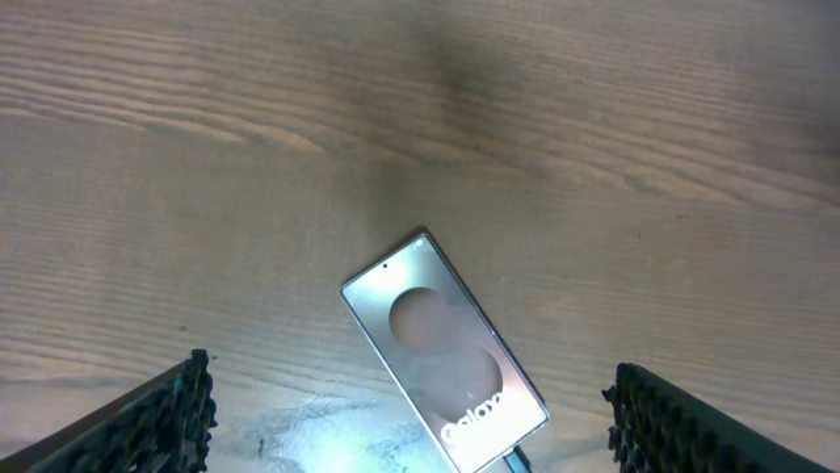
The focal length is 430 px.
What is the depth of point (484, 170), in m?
0.340
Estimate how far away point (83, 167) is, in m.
0.320
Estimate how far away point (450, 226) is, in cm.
33.1
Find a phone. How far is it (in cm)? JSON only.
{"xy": [467, 388], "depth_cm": 30.5}
